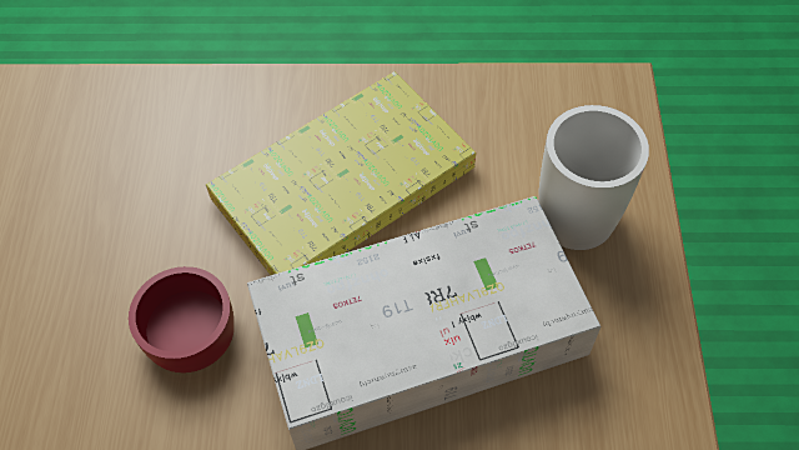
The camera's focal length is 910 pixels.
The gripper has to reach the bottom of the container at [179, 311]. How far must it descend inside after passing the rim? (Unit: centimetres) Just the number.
2.5
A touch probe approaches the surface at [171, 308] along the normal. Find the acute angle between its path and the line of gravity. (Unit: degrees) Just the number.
0
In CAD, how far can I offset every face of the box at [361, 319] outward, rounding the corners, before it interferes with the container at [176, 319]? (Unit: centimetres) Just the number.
1.4
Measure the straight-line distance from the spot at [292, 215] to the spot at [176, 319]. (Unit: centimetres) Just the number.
10.9
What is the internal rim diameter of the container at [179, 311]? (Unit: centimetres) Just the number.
5.8
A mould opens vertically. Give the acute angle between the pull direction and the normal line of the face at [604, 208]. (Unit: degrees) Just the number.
88
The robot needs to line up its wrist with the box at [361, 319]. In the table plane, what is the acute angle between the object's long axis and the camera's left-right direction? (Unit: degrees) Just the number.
19
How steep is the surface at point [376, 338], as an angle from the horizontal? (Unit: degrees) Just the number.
0
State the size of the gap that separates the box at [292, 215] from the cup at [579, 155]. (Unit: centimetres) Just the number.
5.5
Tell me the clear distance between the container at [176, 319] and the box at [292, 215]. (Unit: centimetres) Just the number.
3.5
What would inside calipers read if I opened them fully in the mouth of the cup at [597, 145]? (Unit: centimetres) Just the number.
5.7
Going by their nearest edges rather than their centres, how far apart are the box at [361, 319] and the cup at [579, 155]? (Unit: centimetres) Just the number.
0.5
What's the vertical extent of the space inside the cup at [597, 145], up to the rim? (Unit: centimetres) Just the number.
8.3
